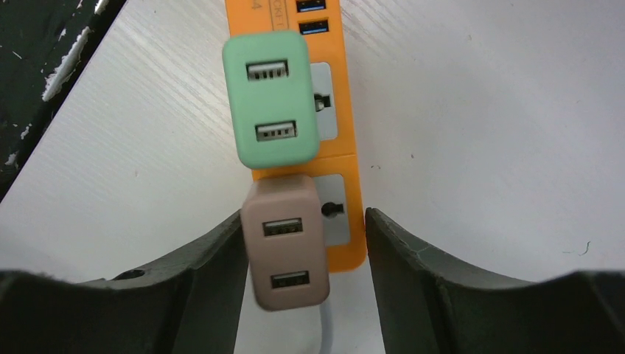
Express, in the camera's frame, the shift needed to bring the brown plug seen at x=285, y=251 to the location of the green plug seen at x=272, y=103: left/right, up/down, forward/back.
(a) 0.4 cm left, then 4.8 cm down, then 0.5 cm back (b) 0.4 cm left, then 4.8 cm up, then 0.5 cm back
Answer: b
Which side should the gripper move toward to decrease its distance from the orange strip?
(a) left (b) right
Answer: b
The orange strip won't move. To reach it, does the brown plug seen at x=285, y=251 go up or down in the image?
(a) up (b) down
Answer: a
